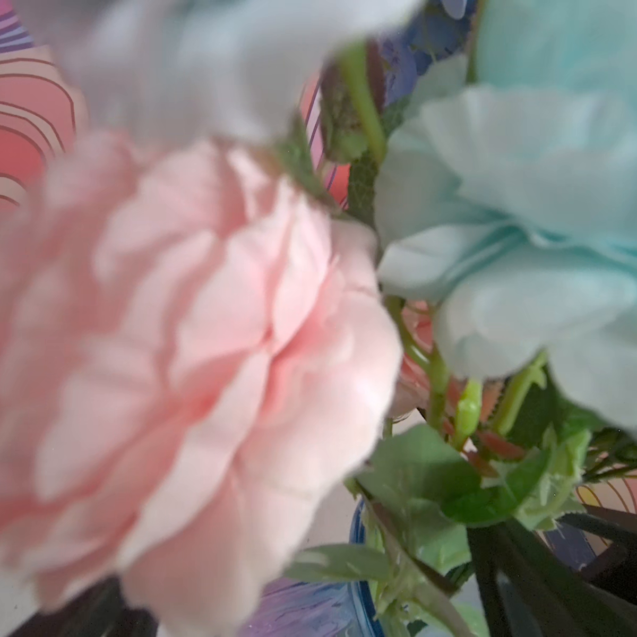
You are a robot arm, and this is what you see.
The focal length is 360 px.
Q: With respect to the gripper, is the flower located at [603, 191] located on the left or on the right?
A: The flower located at [603, 191]? right.
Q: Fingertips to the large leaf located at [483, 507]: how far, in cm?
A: My estimate: 4.1 centimetres.
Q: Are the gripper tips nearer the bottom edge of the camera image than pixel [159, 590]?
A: No.
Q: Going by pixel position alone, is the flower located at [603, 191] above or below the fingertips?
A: In the photo, the flower located at [603, 191] is above the fingertips.
